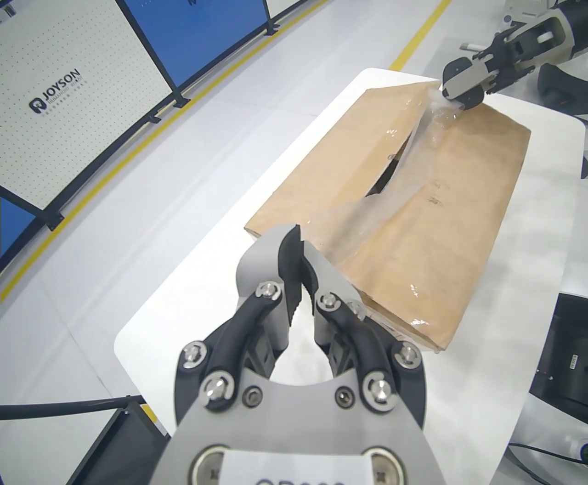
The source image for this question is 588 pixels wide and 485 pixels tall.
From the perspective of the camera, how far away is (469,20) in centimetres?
185.0

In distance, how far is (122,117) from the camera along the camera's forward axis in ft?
5.474

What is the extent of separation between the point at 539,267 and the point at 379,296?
1.133 feet

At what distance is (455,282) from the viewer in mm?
189

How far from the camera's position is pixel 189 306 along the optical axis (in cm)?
40.6

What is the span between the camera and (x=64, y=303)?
1.186 metres

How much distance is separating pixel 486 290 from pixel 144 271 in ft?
4.773

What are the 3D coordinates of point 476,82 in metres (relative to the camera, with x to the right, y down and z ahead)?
(0.185, -0.169, 0.213)

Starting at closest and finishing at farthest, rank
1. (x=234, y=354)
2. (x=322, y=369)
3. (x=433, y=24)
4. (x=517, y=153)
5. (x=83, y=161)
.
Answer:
(x=234, y=354)
(x=517, y=153)
(x=322, y=369)
(x=83, y=161)
(x=433, y=24)

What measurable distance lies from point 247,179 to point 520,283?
4.428ft

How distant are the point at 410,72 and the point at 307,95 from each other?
0.809m

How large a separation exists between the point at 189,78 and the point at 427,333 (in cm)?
261.6

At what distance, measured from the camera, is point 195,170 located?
152.5 centimetres

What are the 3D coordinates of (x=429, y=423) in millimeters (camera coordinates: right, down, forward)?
(169, 239, 271)

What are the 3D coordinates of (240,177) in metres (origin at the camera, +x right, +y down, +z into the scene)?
(-0.386, -0.425, 1.414)

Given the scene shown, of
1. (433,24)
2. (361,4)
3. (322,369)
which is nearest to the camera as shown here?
(322,369)

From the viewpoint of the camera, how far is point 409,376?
66 mm

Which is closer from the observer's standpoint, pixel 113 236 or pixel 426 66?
pixel 113 236

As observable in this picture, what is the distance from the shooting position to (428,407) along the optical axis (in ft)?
0.915

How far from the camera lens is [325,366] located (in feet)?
1.069

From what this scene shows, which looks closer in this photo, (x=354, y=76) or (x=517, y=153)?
(x=517, y=153)

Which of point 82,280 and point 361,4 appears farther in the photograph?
point 361,4

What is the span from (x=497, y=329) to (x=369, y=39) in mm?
2609
